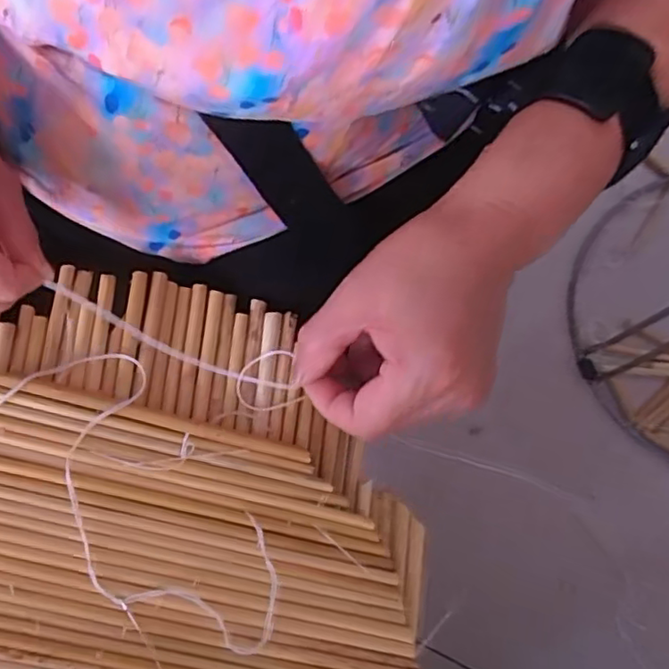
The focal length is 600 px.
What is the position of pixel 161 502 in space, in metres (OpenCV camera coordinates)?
(-0.093, 0.090, 0.299)

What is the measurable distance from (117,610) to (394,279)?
21.0cm

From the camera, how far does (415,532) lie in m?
0.353

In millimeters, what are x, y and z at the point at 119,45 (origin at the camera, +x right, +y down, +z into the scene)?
(-88, -114, 246)

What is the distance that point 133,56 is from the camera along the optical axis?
0.249 m

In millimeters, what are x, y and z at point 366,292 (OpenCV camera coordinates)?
(11, -16, 279)

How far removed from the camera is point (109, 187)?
308 millimetres

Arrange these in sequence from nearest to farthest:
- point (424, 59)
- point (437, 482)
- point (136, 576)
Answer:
point (424, 59) → point (136, 576) → point (437, 482)

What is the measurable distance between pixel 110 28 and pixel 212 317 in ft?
0.507

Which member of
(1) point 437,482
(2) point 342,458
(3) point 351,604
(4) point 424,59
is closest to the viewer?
(4) point 424,59

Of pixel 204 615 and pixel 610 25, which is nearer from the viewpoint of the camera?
pixel 204 615

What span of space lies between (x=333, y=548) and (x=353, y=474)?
0.150 feet

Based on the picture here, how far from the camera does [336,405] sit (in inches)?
11.10

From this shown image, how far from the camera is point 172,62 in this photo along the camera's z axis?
24.8cm

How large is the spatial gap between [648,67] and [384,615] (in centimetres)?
28.0

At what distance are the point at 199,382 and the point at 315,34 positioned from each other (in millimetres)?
182

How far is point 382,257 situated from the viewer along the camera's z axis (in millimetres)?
284

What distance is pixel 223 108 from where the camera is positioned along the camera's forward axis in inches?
10.43

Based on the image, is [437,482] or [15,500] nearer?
[15,500]

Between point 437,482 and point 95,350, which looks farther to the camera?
point 437,482

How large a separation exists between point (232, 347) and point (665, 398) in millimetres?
528

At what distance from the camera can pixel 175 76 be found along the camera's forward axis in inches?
9.93

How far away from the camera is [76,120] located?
0.289 m
